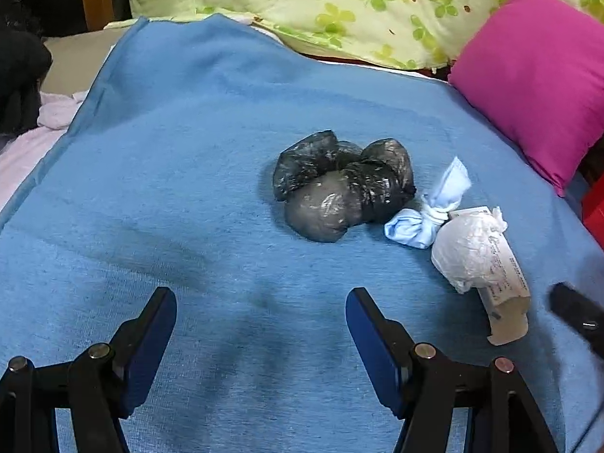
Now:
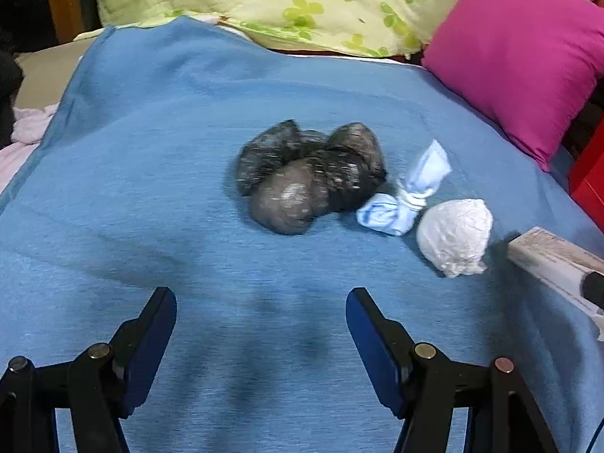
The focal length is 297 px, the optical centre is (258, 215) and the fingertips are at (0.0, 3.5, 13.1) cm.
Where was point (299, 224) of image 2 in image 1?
[334, 233]
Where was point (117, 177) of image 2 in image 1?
[147, 171]
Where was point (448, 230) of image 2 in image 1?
[468, 247]
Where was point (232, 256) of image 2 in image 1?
[263, 259]
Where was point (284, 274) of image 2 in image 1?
[314, 279]
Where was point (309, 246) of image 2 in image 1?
[340, 254]
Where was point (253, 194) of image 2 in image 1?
[290, 200]
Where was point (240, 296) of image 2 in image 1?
[269, 298]
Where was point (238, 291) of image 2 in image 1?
[267, 293]
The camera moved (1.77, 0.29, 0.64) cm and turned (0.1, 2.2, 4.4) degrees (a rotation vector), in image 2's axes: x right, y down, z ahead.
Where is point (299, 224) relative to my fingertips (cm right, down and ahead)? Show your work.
Match in image 1: (334, 233)
Lens distortion: small
Corrected for the turn = (334, 233) rotated by (-0.1, -2.2, -4.4) degrees = (323, 228)
Disparity in x = 323 - 299 = 24 px
Pixels from centre = 323 - 258 = 65 px
Depth = (focal length × move right - pixels from centre × move ahead) / disparity = (297 × 1.77 - 65 × 0.64) / 24 = (525.69 - 41.6) / 24 = 484.09 / 24 = 20.2 cm
Right of the camera = (x - centre x) × depth / focal length = (299 - 258) × 20.2 / 297 = 2.8 cm
Down from the camera = (y - centre y) × depth / focal length = (224 - 215) × 20.2 / 297 = 0.6 cm
Offset = (right, down, depth) - fingertips = (2.8, 0.6, 20.2) - (0.0, 3.5, 13.1) = (2.8, -2.9, 7.1) cm
If I closed now, would that point be between the fingertips? no
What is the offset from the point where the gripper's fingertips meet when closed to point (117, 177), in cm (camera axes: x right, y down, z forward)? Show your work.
Match in image 1: (147, 171)
Lens distortion: too large to triangulate
Depth by eye ≈ 27.3 cm
Right of the camera ≈ -14.2 cm
Down from the camera ≈ -3.8 cm
Offset = (right, down, depth) - fingertips = (-14.2, -3.8, 27.3) - (0.0, 3.5, 13.1) = (-14.2, -7.3, 14.2) cm
If I closed now, would that point be between the fingertips? no
